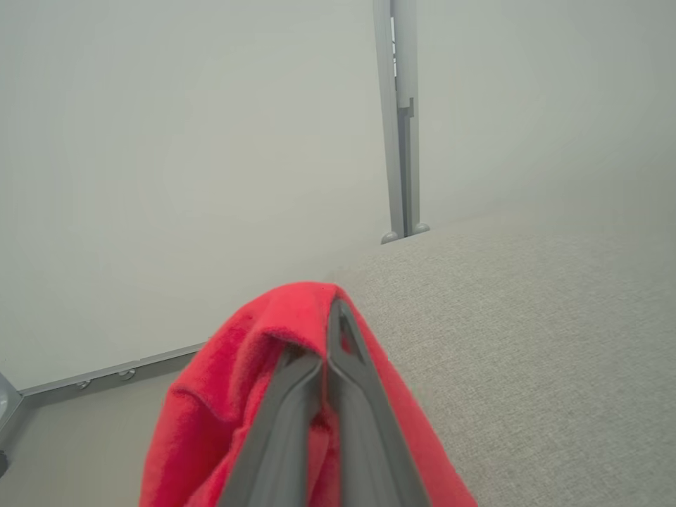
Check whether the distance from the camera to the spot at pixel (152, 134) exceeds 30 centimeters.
yes

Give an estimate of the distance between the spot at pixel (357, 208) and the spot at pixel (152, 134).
I'd say 42.2 centimeters.

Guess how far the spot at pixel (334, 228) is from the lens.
Roughly 78.4 centimeters.

